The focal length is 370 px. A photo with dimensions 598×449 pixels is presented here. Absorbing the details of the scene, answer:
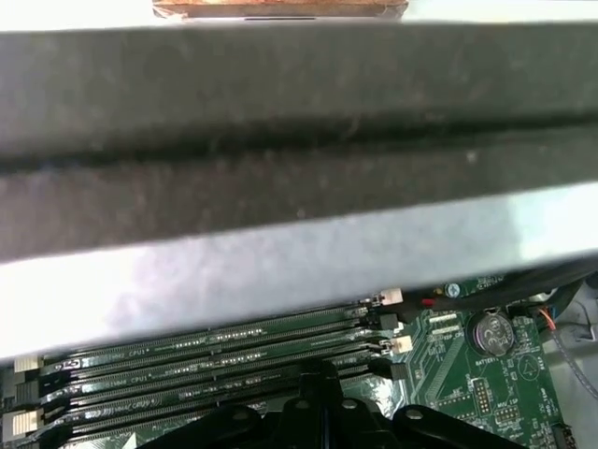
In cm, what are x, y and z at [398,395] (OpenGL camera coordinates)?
(4.6, -7.6, -16.9)

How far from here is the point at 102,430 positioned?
0.141 meters

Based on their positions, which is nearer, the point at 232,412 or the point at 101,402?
the point at 232,412

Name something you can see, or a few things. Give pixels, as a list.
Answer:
- case wall (279,141)

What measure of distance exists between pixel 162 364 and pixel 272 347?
1.81 inches

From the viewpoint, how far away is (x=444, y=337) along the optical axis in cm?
17.9

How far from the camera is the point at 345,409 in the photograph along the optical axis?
102 millimetres

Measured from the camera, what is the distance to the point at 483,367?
0.180 m

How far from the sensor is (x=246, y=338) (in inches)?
6.36

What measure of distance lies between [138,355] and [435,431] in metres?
0.117

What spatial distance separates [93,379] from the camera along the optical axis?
142 millimetres

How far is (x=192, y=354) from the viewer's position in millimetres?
156

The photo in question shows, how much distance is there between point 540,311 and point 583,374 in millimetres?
64

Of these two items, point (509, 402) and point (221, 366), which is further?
point (509, 402)

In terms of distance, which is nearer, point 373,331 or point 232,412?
point 232,412

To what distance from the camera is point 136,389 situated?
144 millimetres

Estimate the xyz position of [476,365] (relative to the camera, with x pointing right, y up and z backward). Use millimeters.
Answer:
(86, -67, -179)
